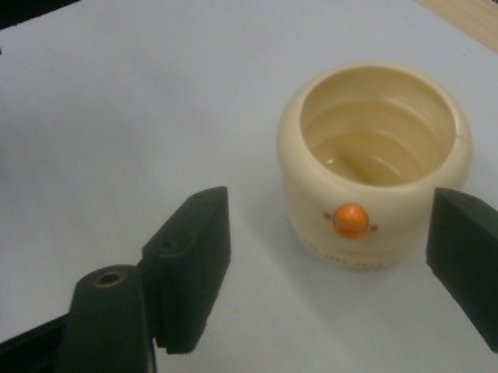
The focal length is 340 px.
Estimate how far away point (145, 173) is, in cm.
28.2
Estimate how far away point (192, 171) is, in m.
0.282
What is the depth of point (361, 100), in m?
0.213
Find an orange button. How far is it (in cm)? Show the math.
Location: (350, 216)
Edge pixels: (333, 221), (368, 221)
Apparent span = 368 − 333 = 35 px
Physical span ≈ 1.6 cm
Depth = focal length × physical span / apparent span = 340 × 1.6 / 35 = 15.5 cm
